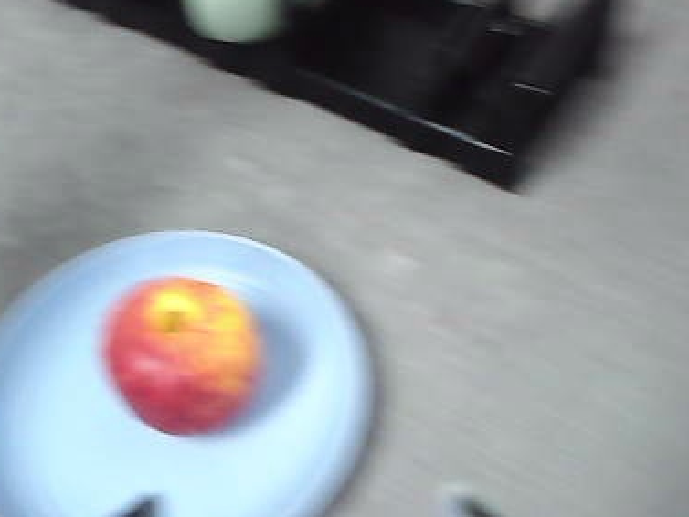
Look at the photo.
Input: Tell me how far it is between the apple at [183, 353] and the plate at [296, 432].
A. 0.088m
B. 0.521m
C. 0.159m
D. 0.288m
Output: A
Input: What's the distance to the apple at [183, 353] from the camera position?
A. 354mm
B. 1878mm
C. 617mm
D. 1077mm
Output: A
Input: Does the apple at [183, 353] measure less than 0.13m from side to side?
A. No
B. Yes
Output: B
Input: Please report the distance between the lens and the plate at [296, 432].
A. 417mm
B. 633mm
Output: A
